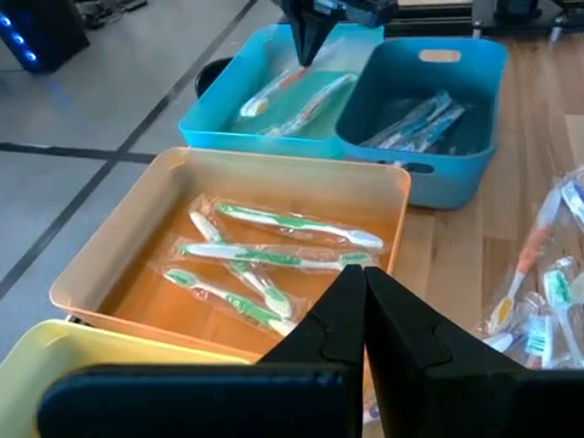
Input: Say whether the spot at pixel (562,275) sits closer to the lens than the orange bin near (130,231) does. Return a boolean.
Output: True
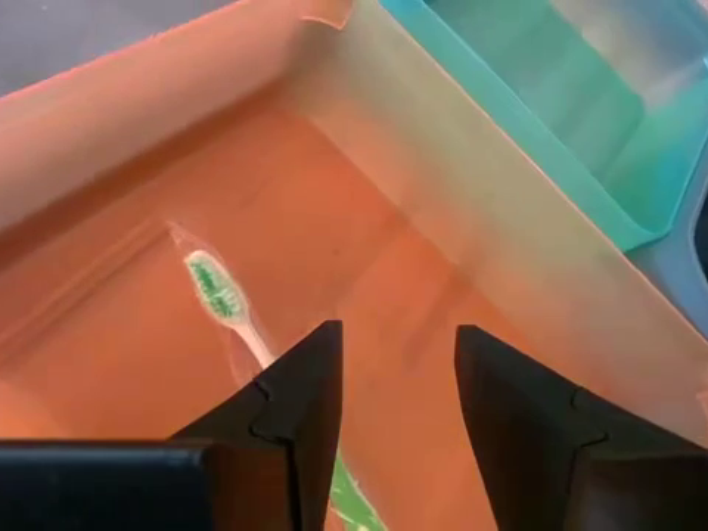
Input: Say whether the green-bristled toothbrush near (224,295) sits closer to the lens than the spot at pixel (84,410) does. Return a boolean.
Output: False
